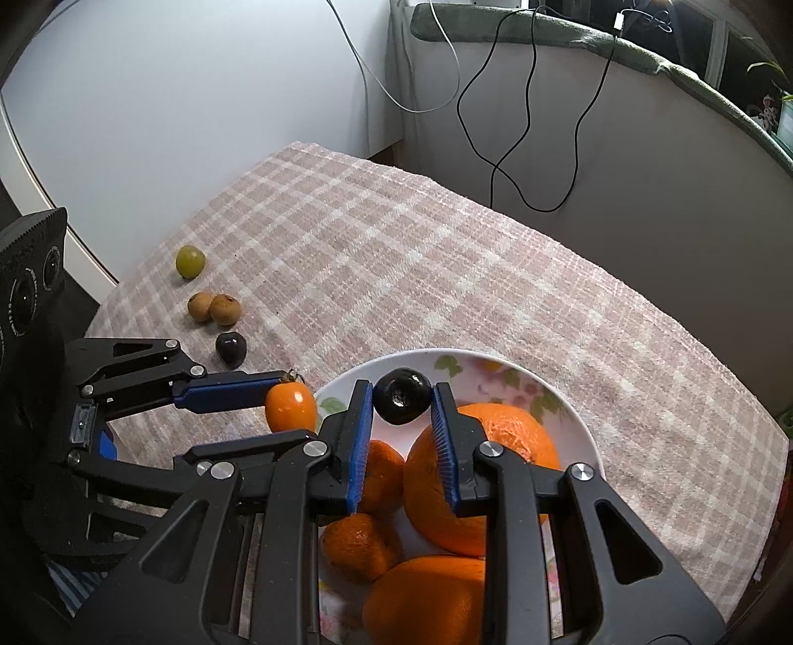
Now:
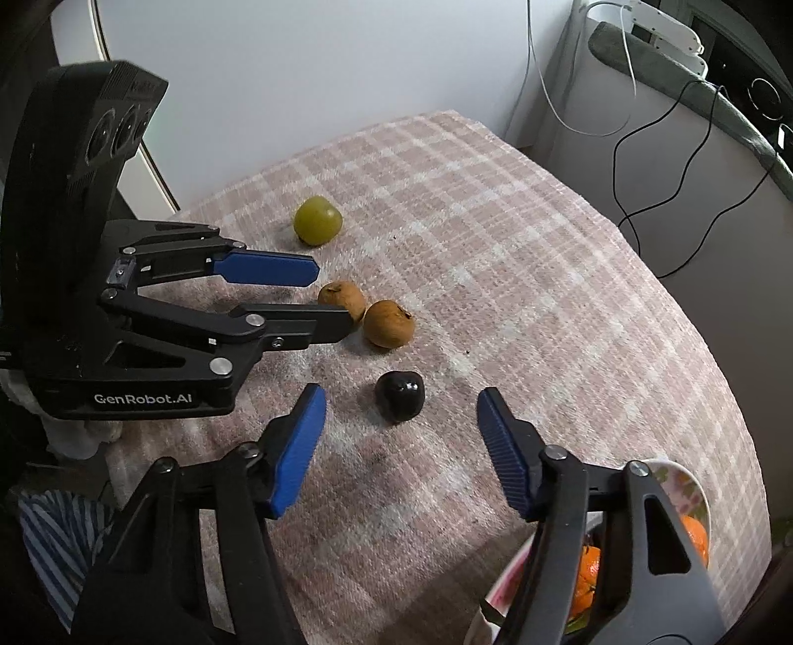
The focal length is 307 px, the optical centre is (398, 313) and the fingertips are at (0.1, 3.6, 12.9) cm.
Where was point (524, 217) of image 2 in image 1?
[332, 204]
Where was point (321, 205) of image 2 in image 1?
[187, 250]
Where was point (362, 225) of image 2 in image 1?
[219, 254]
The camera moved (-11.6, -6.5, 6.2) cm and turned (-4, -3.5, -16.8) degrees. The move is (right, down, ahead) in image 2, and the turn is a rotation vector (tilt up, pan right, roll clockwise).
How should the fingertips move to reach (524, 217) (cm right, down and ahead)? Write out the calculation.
In image 1: (332, 204)
Lens distortion: too large to triangulate
Depth by eye ≈ 22.8 cm
Right of the camera ≈ 10.4 cm
Down from the camera ≈ -7.9 cm
From the fingertips = (right, down, depth) - fingertips = (10.4, -7.9, 22.8) - (0.1, 3.6, 12.9) = (10.3, -11.5, 9.9) cm
Between the fingers? no
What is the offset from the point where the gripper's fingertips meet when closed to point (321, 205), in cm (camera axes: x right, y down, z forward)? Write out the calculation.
In image 1: (187, 250)
Lens distortion: too large to triangulate
Depth by eye ≈ 19.3 cm
Right of the camera ≈ -5.1 cm
Down from the camera ≈ -7.2 cm
From the fingertips = (right, down, depth) - fingertips = (-5.1, -7.2, 19.3) - (0.1, 3.6, 12.9) = (-5.2, -10.8, 6.4) cm
Between the fingers? no
